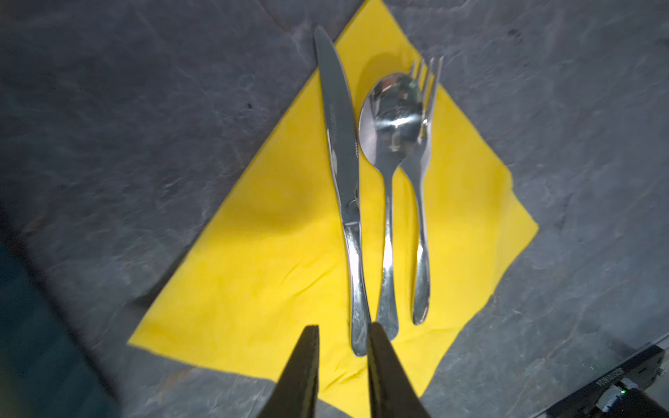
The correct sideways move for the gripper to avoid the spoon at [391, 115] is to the left.
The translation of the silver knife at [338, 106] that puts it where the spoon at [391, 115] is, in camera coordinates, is 0.026 metres right, 0.006 metres down and 0.006 metres back.
